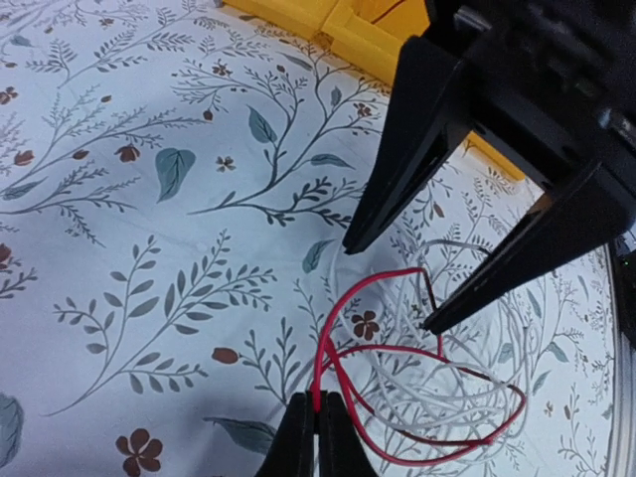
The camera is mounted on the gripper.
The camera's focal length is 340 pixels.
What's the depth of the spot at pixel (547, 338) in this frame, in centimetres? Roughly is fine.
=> 19 cm
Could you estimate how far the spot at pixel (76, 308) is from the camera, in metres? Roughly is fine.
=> 0.10 m
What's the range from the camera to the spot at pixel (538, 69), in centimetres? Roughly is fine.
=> 7 cm
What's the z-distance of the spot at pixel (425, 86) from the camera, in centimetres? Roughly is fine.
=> 9 cm
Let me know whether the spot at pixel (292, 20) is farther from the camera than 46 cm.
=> nope
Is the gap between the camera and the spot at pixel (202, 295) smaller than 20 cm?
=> yep
